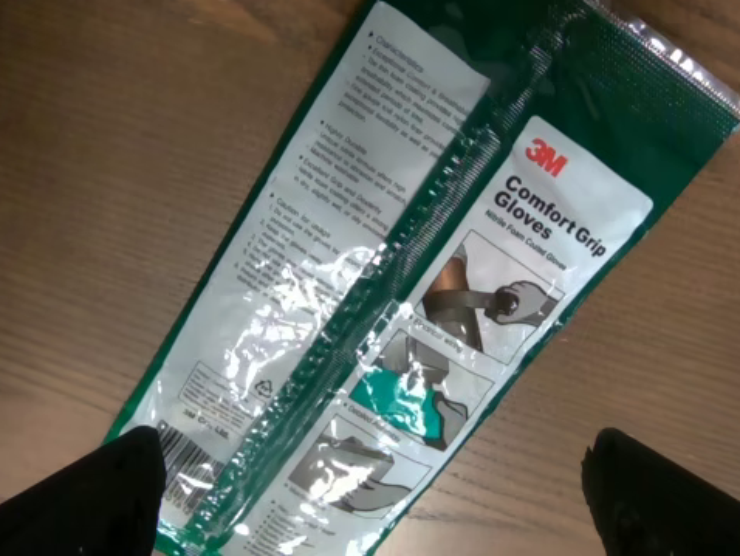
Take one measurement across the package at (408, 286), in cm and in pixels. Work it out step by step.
Physical span ≈ 13.1 cm
Edge pixels: (268, 165), (515, 379)
Apparent span = √((515 − 268)² + (379 − 165)²) = 327 px
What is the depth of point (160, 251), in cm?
21.2
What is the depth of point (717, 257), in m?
0.20
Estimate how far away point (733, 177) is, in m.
0.19
